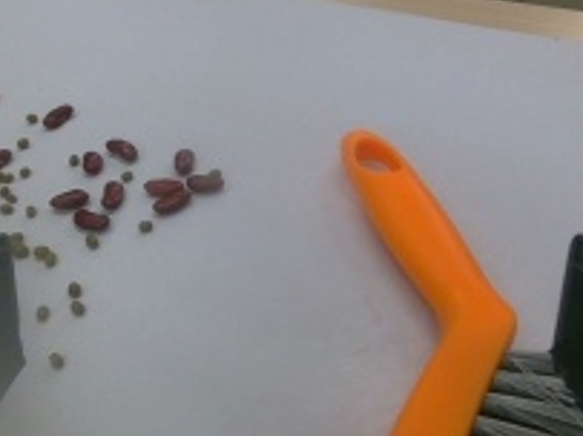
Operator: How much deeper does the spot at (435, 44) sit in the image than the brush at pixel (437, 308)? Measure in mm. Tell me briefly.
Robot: 160 mm, approximately.
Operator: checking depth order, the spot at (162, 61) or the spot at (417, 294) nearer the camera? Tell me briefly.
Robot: I'd say the spot at (417, 294).
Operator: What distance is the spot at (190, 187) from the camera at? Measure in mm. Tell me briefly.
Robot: 245 mm or so.
